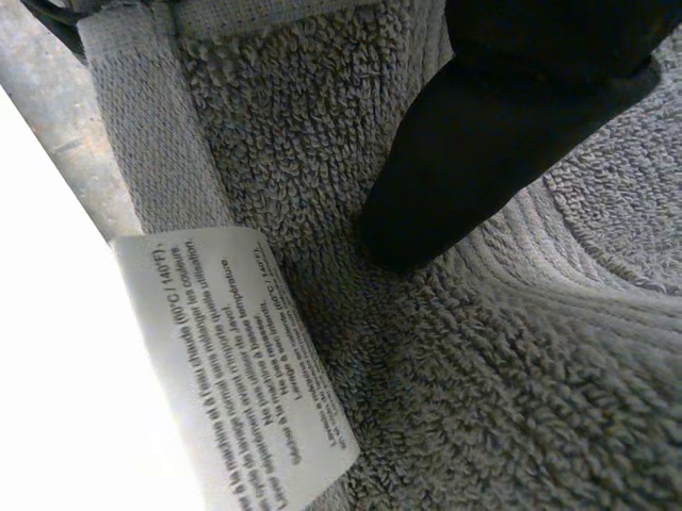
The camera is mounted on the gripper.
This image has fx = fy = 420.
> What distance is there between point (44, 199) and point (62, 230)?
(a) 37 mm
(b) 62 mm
(a)
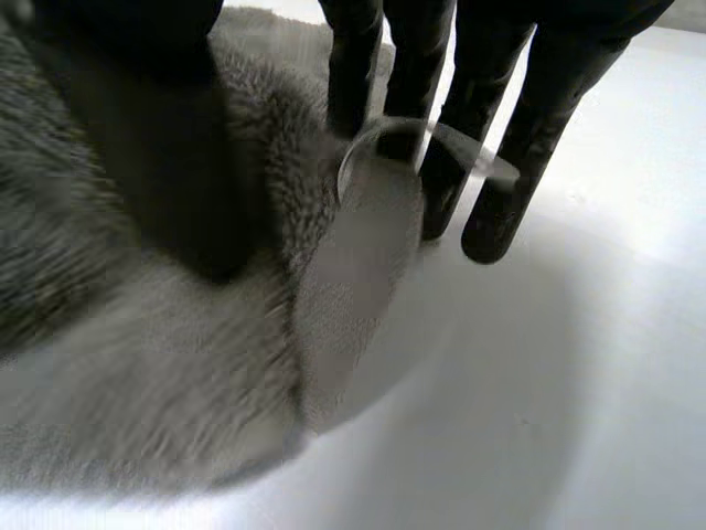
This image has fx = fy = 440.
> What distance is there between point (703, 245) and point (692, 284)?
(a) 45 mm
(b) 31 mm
(b)
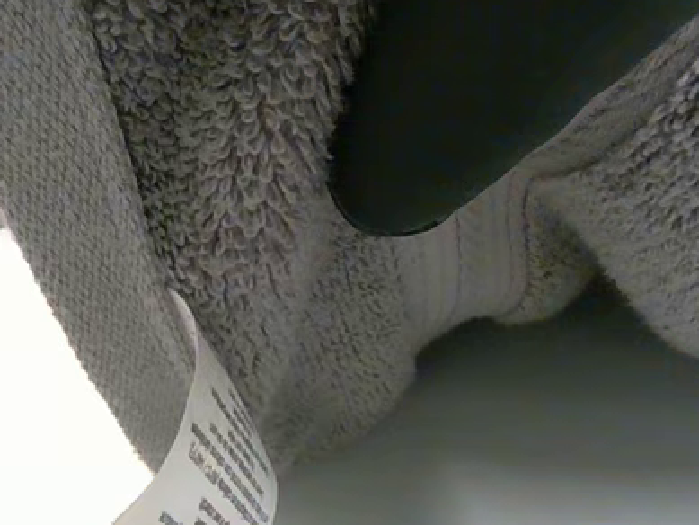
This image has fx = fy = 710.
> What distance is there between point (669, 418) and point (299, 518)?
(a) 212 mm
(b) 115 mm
(b)
